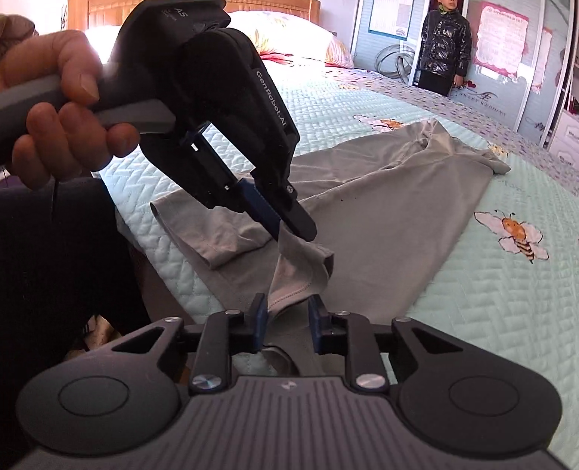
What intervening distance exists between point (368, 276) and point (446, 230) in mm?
135

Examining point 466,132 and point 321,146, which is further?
point 466,132

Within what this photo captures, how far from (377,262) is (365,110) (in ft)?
1.991

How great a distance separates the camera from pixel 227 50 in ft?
0.372

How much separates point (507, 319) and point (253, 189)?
0.854ft

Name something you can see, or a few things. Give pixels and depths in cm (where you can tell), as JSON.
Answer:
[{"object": "wooden headboard", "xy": [102, 5]}, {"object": "bedspread", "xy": [494, 308], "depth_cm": 20.9}, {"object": "cuff", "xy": [297, 274], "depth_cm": 16.7}, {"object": "person", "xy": [443, 46], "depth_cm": 174.5}]

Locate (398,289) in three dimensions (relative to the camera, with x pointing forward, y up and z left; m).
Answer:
(0.215, -0.045, -0.090)

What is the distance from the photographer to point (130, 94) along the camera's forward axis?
4.54 inches

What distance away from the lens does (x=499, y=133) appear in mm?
945

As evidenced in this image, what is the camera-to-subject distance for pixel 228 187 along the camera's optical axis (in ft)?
0.593

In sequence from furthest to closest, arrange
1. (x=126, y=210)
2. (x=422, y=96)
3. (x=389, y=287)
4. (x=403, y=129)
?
(x=422, y=96), (x=403, y=129), (x=126, y=210), (x=389, y=287)

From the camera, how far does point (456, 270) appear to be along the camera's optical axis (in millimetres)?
241

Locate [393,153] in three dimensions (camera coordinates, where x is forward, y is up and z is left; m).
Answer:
(0.464, 0.147, -0.187)

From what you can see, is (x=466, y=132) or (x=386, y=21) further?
(x=386, y=21)

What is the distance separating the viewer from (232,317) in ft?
0.325

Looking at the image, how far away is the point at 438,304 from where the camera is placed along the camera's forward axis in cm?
20.9

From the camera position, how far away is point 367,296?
207 mm

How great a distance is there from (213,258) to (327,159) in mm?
267
